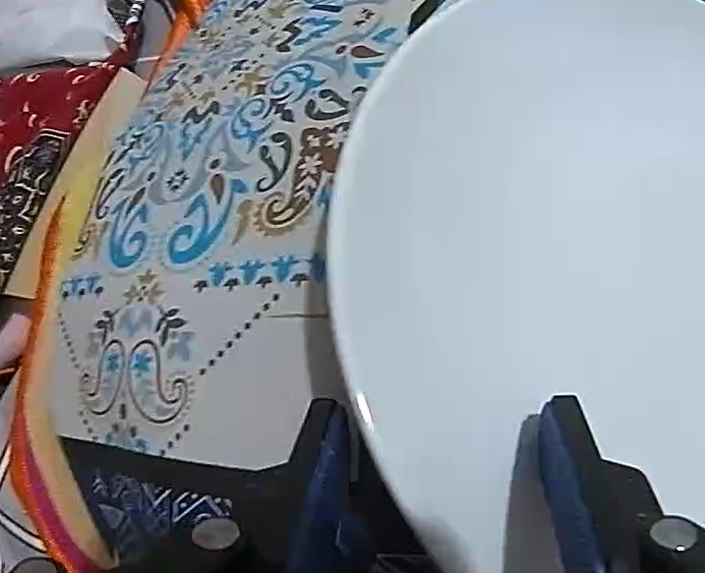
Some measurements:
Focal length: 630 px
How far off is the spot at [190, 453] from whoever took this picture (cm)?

13.9 cm

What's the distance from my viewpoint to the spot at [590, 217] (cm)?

13.8 cm

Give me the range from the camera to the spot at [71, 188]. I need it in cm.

21.2 cm

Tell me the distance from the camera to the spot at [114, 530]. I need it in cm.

15.7 cm

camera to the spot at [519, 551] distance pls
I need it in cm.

10.8 cm

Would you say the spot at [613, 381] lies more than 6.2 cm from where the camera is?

Yep

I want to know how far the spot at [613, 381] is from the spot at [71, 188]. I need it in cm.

19.0 cm

